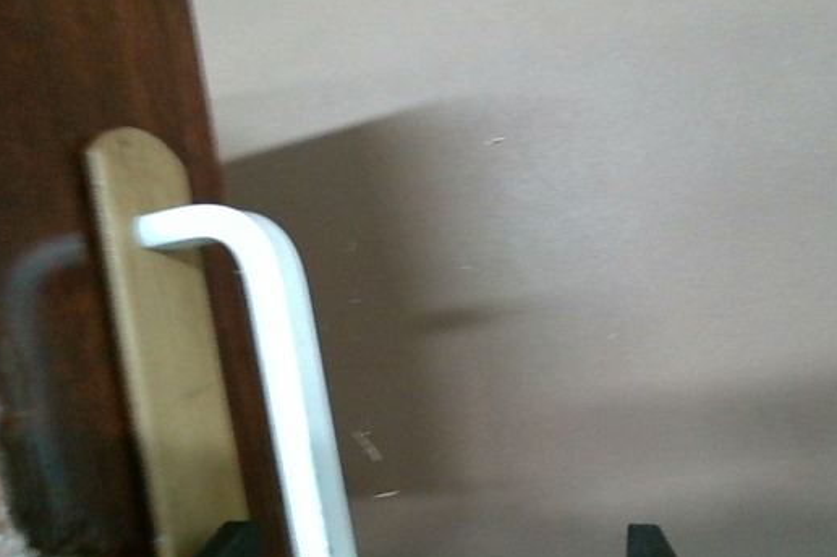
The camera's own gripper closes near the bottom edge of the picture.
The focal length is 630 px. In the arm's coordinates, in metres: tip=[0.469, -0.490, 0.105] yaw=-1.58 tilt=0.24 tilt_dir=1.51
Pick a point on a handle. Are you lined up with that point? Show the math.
Handle: pixel (292, 394)
Going straight down, the gripper lands at: (521, 423)
Gap right in the image ≈ -0.023 m
Gap up in the image ≈ 0.045 m
Image right, in the arm's axes = (cos(yaw), sin(yaw)) = (cos(-1.58), sin(-1.58)) = (-0.009, -1.000)
Image up, in the arm's axes = (-sin(yaw), cos(yaw)) = (1.000, -0.009)
Move = gap right × image right + gap up × image up = -0.023 × (-0.009, -1.000) + 0.045 × (1.000, -0.009) = (0.045, 0.023) m
Target = tip + move = (0.469, -0.490) + (0.045, 0.023) = (0.514, -0.467) m
Distance to move = √(0.045² + 0.023²) = 0.051 m
Lined up (within 0.02 m)? 0.051 ≥ 0.02, so no
